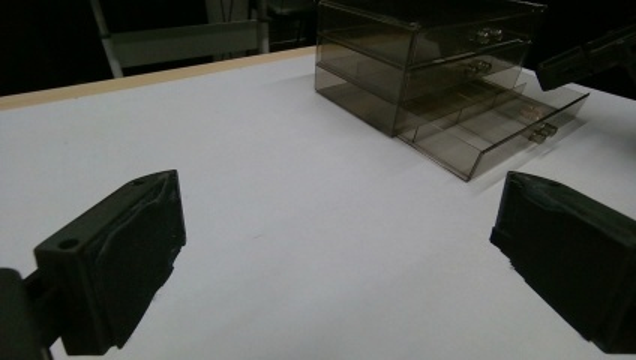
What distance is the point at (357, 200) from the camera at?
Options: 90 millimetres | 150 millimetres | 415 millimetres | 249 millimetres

249 millimetres

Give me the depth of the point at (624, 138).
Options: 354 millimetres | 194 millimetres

354 millimetres

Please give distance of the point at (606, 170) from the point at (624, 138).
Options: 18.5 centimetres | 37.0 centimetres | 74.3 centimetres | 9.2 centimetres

9.2 centimetres

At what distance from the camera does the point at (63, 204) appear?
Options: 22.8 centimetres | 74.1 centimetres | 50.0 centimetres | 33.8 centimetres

22.8 centimetres

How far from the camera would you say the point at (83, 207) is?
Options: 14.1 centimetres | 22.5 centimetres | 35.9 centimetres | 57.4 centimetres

22.5 centimetres

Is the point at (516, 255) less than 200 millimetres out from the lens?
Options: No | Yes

Yes

